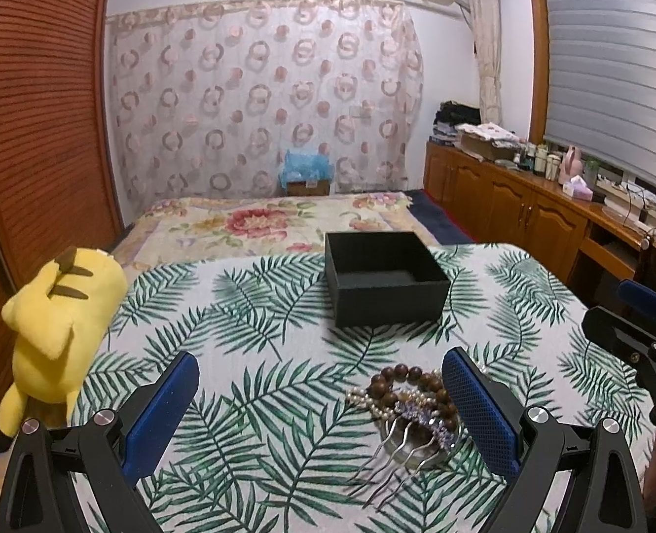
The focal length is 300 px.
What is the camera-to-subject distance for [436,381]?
0.250m

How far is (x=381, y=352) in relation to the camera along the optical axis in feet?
0.996

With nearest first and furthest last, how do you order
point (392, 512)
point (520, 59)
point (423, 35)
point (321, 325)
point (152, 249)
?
1. point (392, 512)
2. point (321, 325)
3. point (152, 249)
4. point (520, 59)
5. point (423, 35)

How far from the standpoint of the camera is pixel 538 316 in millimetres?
346

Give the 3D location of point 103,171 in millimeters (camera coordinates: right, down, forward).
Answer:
(-948, -404, 983)

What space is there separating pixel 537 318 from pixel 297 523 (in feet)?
1.247

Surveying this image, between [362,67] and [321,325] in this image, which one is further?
[362,67]

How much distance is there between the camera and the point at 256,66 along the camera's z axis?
5.611 ft

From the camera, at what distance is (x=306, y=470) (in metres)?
0.193

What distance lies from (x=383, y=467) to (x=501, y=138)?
1903 mm

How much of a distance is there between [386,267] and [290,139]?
1.884 metres

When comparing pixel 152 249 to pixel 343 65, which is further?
pixel 343 65

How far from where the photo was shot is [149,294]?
1.212 feet

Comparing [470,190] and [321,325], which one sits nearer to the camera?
[321,325]

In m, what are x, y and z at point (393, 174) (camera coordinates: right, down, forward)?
(0.515, -0.719, 2.272)

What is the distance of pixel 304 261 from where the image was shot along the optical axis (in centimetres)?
44.9

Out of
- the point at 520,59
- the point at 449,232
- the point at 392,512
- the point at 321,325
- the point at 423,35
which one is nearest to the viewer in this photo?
the point at 392,512

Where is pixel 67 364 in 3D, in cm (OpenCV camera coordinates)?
(-46.3, 17.5, 37.0)

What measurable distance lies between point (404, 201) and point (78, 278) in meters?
1.456

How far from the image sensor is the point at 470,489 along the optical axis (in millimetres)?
170

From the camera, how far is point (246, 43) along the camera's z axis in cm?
160.1

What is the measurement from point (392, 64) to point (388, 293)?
2.193 metres

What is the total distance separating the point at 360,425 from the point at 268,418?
7.8 cm
